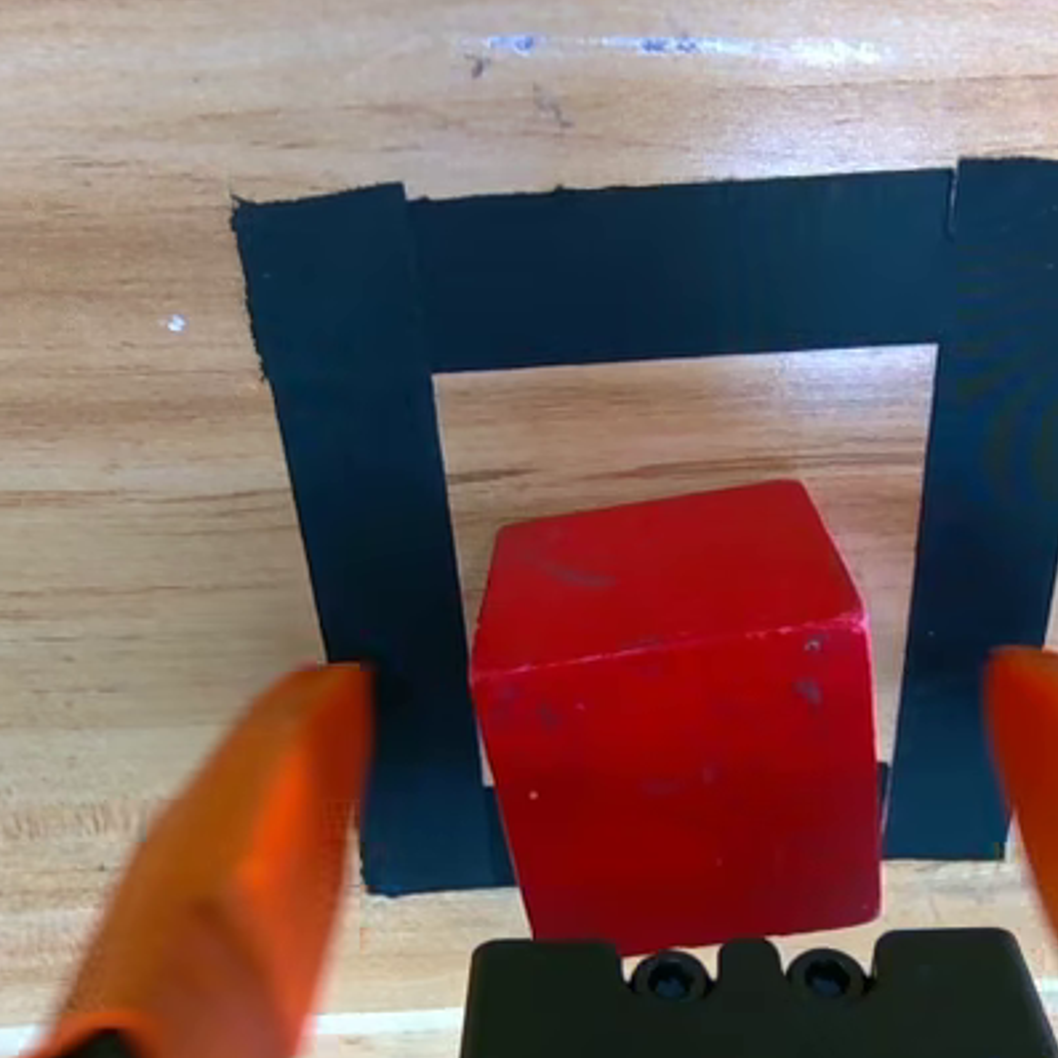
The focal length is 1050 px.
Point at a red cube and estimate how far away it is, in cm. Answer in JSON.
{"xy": [672, 648], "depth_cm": 10.1}
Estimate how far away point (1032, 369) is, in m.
0.130
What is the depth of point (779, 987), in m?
0.077
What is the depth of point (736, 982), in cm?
7.8
